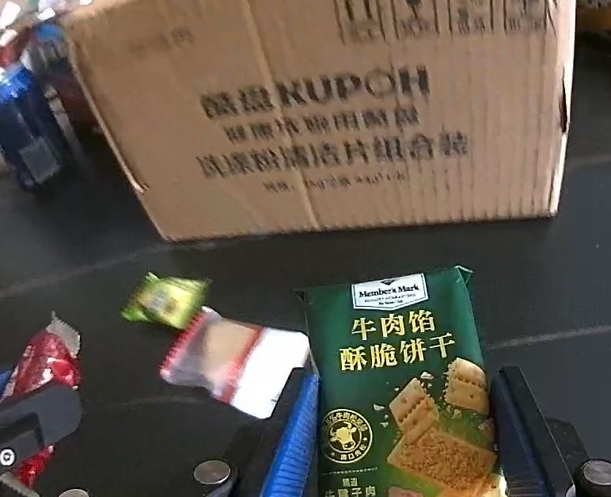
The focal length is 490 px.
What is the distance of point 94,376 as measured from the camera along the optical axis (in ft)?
0.79

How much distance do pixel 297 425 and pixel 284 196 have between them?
0.17 metres

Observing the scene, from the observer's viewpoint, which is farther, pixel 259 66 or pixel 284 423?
pixel 259 66

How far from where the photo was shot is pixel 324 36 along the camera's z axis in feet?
0.60

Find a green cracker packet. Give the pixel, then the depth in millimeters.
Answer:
(409,416), 110 millimeters

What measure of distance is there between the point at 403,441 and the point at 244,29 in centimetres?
16.4

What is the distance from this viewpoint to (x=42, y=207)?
397 mm

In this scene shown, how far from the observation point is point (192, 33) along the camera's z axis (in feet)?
0.63

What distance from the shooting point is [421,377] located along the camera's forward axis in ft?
0.38

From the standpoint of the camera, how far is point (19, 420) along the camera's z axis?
0.407ft

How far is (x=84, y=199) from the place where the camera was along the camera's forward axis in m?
0.38

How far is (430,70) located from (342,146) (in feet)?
0.18

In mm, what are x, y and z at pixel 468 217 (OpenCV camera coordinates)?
(84, -16, 242)

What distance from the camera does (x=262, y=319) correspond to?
0.24 m

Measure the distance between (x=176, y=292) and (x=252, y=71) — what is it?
119 millimetres

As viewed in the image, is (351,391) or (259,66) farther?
(259,66)

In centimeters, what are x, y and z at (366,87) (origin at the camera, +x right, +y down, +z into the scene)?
(2.4, -6.8, 19.7)

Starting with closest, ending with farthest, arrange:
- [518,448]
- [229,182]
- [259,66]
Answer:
[518,448] → [259,66] → [229,182]
